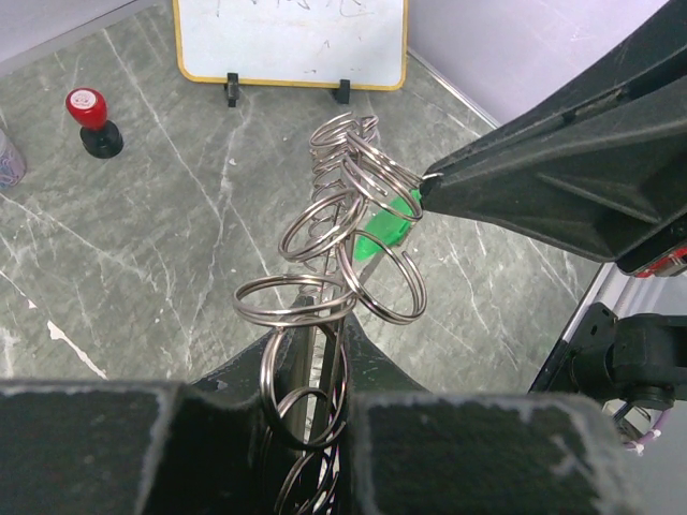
Measured from the camera, the spot at [170, 496] is 1.6 inches away.
In this image, the spot at [243, 102] is behind the spot at [677, 196] by roughly 16.3 inches.
Ranking the spot at [384, 280] and the spot at [454, 88] by depth, the farther comes out as the spot at [454, 88].
